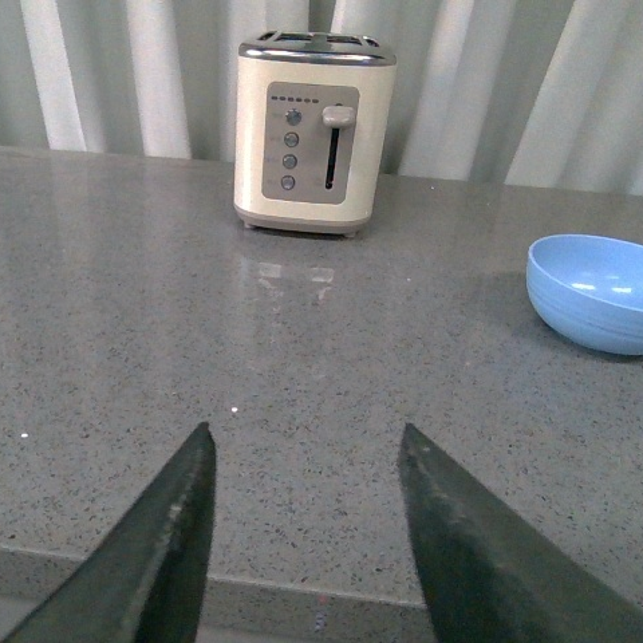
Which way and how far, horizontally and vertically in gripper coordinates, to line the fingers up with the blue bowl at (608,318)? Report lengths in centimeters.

23.4 cm to the right, 10.3 cm down

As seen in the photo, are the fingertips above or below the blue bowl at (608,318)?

below

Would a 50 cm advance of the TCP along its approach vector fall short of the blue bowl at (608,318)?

no

